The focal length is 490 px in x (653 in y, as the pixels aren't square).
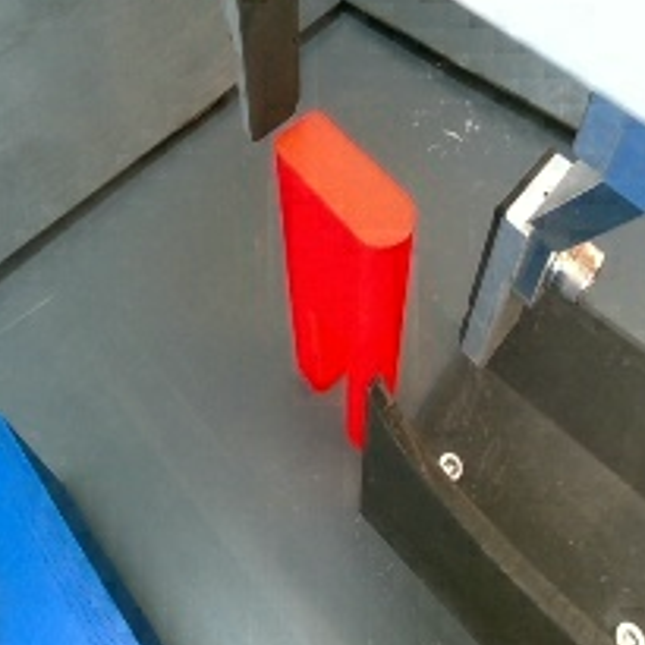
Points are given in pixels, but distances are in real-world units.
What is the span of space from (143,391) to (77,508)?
0.047 m

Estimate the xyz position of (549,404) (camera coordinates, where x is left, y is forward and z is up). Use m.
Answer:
(-0.100, 0.214, -0.027)

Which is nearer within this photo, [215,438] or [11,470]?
[11,470]

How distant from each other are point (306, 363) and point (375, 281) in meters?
0.086

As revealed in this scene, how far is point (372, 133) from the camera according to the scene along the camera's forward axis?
31.8 cm

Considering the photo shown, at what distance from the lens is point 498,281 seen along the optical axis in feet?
0.401

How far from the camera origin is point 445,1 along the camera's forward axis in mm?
331

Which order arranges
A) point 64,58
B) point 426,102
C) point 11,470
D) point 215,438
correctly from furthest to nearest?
point 426,102 → point 64,58 → point 215,438 → point 11,470

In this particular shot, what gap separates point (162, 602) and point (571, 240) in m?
0.175

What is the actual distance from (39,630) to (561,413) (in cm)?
20.1

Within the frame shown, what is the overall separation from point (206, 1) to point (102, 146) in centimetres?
10.1

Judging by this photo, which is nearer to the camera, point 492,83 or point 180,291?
point 180,291

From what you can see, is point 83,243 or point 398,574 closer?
point 398,574

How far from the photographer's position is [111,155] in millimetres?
294

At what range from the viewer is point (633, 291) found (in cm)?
25.4

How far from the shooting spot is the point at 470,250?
0.269 metres

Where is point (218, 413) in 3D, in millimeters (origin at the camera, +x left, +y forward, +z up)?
(48, 230, -32)

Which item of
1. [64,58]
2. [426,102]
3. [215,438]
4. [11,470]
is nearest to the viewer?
[11,470]

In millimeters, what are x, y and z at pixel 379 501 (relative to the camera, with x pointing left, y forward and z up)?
(-21, 184, -50)

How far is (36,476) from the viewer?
0.166 meters

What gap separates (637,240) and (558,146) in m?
0.067

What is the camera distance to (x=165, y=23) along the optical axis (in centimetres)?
30.8

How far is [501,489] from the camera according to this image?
0.202 metres
